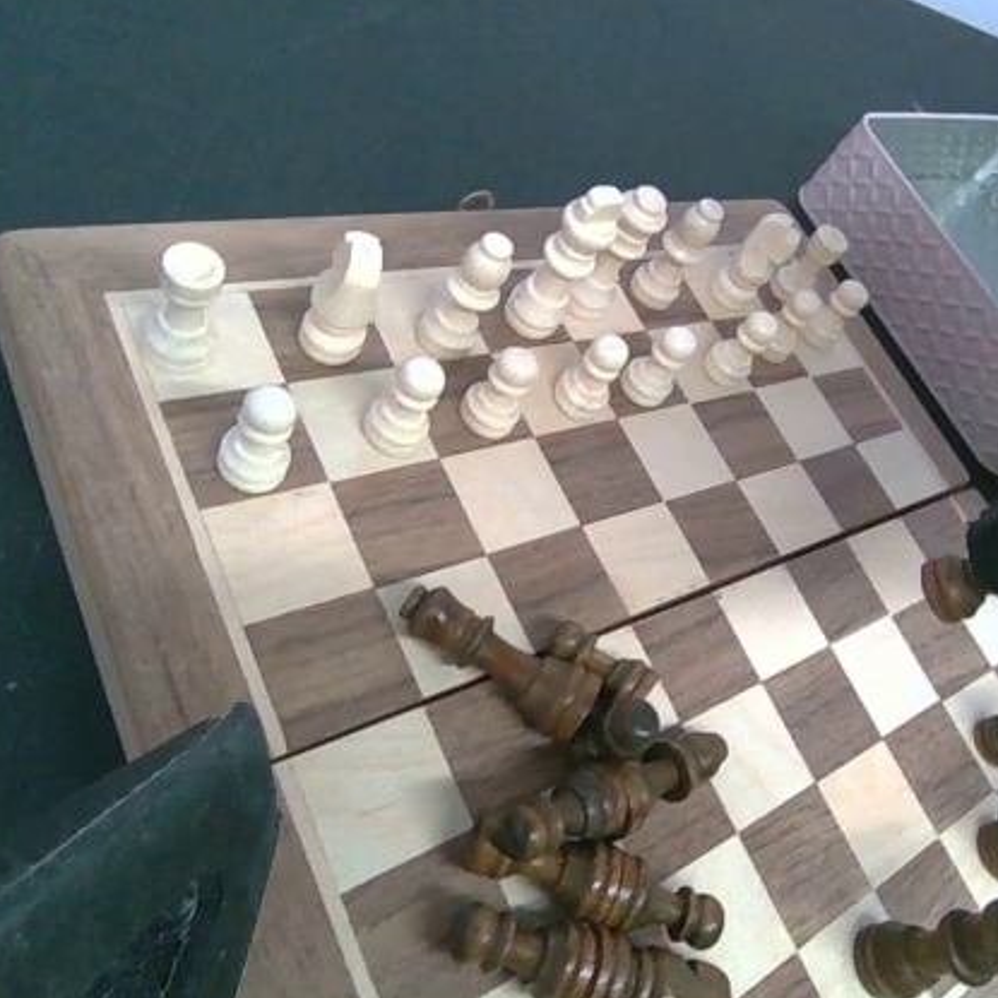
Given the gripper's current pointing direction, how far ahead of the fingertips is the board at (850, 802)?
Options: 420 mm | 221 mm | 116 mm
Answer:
116 mm
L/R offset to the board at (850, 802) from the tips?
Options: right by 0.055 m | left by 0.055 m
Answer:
right by 0.055 m
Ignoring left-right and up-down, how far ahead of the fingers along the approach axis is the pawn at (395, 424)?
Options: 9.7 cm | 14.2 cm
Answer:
14.2 cm
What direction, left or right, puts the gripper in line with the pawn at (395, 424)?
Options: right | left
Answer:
left
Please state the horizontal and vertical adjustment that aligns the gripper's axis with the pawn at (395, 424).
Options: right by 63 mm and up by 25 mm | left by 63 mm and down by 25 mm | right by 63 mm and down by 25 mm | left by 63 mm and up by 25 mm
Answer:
left by 63 mm and down by 25 mm
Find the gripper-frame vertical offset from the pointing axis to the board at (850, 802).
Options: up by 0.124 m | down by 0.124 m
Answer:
down by 0.124 m
